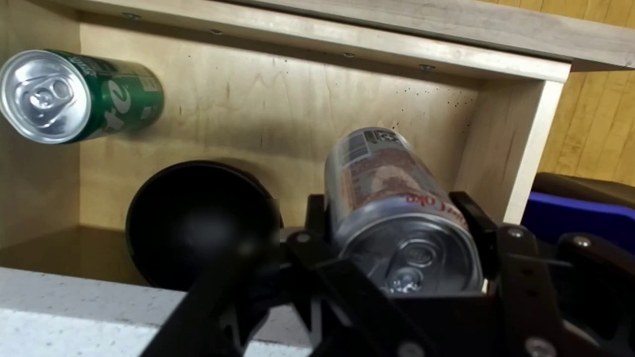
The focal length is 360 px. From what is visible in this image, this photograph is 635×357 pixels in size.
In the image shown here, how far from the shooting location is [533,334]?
0.07 meters

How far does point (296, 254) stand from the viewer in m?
0.12

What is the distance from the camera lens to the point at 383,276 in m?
0.14

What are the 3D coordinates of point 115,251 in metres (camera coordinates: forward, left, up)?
(0.321, 0.180, -0.064)

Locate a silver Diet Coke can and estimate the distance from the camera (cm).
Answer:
[392, 178], 14.5 cm

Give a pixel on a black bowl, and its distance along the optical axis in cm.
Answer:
[198,218], 31.0 cm

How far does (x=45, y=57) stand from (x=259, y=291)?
19.4 cm

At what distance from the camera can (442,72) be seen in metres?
0.30

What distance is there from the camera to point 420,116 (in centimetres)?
31.7

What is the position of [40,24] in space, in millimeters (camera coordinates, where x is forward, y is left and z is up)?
(260, 199, 110)

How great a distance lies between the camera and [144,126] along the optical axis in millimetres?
299

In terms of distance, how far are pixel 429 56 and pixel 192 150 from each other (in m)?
0.21

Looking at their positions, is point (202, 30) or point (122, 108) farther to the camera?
point (202, 30)

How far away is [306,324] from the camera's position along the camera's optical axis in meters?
0.11

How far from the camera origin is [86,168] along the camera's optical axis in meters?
0.32

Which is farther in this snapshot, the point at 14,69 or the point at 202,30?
the point at 202,30

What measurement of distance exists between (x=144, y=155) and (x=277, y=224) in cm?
13.7

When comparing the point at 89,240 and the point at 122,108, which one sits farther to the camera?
the point at 89,240

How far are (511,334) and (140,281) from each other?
292mm
